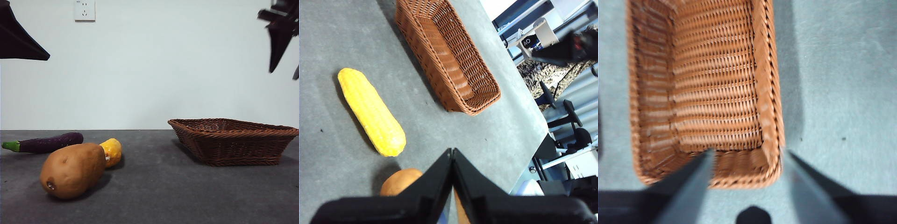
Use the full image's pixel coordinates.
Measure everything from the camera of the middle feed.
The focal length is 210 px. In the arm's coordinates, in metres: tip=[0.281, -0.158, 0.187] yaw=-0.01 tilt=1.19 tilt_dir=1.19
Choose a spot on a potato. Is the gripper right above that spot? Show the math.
Potato: pixel (399, 182)
Where the gripper would land: (345, 212)
Gap right in the image ≈ 0.034 m
Gap up in the image ≈ 0.027 m
Image right, in the arm's axes = (cos(yaw), sin(yaw)) = (cos(-0.01), sin(-0.01)) = (1.000, -0.010)
Image up, in the arm's axes = (-sin(yaw), cos(yaw)) = (0.010, 1.000)
Move = gap right * image right + gap up * image up = 0.034 * (1.000, -0.010) + 0.027 * (0.010, 1.000) = (0.034, 0.027) m
Goal = tip + move = (0.281, -0.158) + (0.034, 0.027) = (0.315, -0.131) m
Length of the move = sqrt(0.034^2 + 0.027^2) = 0.043 m
Lined up (within 0.02 m)? 0.043 >= 0.02, so no
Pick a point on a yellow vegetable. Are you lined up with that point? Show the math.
Yellow vegetable: pixel (371, 112)
Where the gripper would land: (345, 212)
Gap right in the image ≈ -0.017 m (measured parallel to the ground, though from here the point appears right of the landing spot)
Gap up in the image ≈ 0.106 m
Image right, in the arm's axes = (cos(yaw), sin(yaw)) = (cos(-0.01), sin(-0.01)) = (1.000, -0.010)
Image up, in the arm's axes = (-sin(yaw), cos(yaw)) = (0.010, 1.000)
Move = gap right * image right + gap up * image up = -0.017 * (1.000, -0.010) + 0.106 * (0.010, 1.000) = (-0.016, 0.106) m
Goal = tip + move = (0.281, -0.158) + (-0.016, 0.106) = (0.265, -0.052) m
Length of the move = sqrt((-0.016)^2 + 0.106^2) = 0.107 m
Lined up (within 0.02 m)? 0.107 >= 0.02, so no
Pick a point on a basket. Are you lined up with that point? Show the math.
Basket: pixel (448, 56)
Where the gripper would land: (345, 212)
Gap right in the image ≈ 0.128 m
Gap up in the image ≈ 0.376 m
Image right, in the arm's axes = (cos(yaw), sin(yaw)) = (cos(-0.01), sin(-0.01)) = (1.000, -0.010)
Image up, in the arm's axes = (-sin(yaw), cos(yaw)) = (0.010, 1.000)
Move = gap right * image right + gap up * image up = 0.128 * (1.000, -0.010) + 0.376 * (0.010, 1.000) = (0.132, 0.375) m
Goal = tip + move = (0.281, -0.158) + (0.132, 0.375) = (0.413, 0.217) m
Length of the move = sqrt(0.132^2 + 0.375^2) = 0.398 m
Lined up (within 0.02 m)? 0.398 >= 0.02, so no
